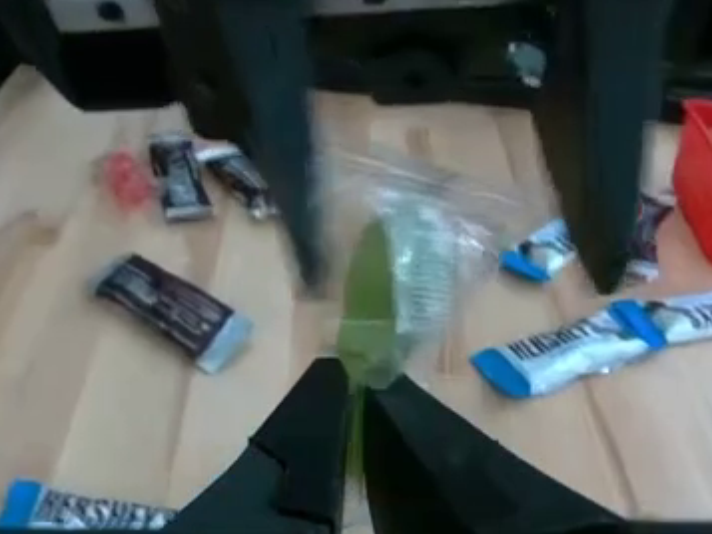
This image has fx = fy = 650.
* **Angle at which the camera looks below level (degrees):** 40°
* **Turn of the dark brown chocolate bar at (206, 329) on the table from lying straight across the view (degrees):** 31°
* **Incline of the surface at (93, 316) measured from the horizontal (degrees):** 0°
